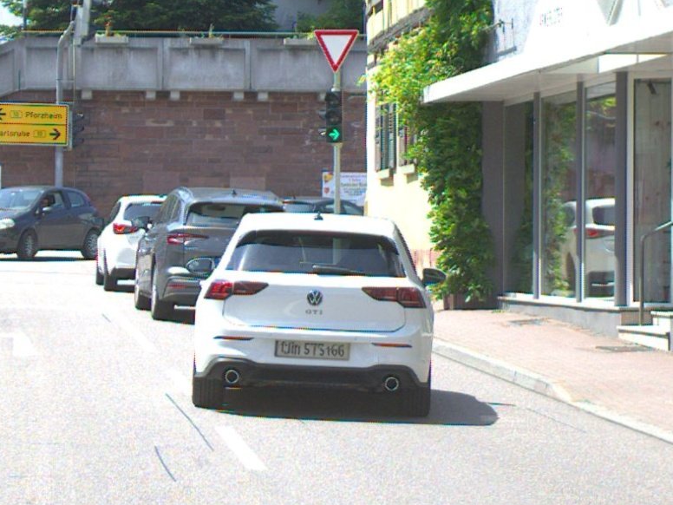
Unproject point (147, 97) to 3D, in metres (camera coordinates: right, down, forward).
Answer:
(-4.75, -3.87, 74.56)

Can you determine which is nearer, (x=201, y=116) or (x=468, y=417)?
(x=468, y=417)

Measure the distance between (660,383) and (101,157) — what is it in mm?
50601

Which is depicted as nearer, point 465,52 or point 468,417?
point 468,417

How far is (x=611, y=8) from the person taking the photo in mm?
28226

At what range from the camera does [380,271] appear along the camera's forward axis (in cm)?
2093

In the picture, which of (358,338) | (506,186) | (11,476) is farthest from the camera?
(506,186)

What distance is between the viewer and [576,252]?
37.2 metres

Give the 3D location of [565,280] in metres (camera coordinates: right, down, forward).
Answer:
(2.67, 0.33, 34.82)

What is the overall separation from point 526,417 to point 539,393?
314cm

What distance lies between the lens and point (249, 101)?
74903mm

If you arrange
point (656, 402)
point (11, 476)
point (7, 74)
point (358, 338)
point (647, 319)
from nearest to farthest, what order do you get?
1. point (11, 476)
2. point (358, 338)
3. point (656, 402)
4. point (647, 319)
5. point (7, 74)

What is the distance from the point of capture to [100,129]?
73.4 meters

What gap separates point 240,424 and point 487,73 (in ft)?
56.5

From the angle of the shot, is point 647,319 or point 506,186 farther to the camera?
point 506,186

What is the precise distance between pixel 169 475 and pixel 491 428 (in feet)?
15.7

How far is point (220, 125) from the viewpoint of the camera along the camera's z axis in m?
74.9

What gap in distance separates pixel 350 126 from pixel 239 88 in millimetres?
2982

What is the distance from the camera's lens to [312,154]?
75.1m

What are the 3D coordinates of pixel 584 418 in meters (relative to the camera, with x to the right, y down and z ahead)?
(1.83, 1.22, 21.98)

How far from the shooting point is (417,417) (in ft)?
69.3

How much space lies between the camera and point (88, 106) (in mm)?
73704

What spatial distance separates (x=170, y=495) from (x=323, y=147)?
60011 millimetres
